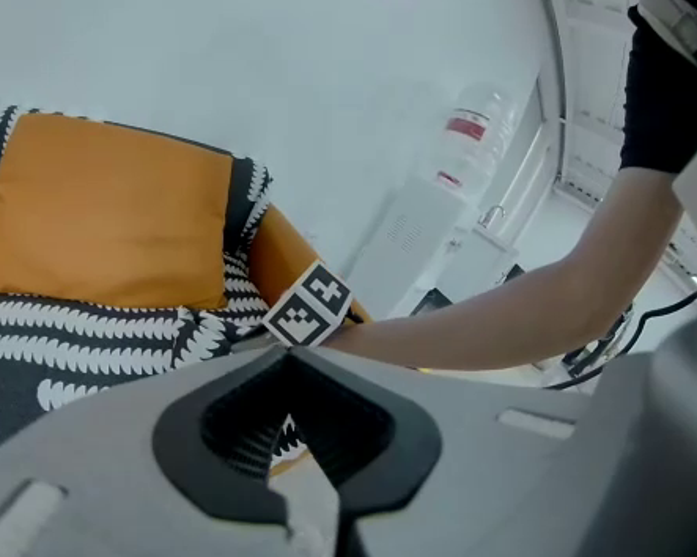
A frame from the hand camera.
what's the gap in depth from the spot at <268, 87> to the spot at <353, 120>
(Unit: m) 0.248
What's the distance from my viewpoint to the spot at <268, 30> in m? 0.421
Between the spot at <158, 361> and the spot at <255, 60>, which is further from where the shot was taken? spot at <255, 60>
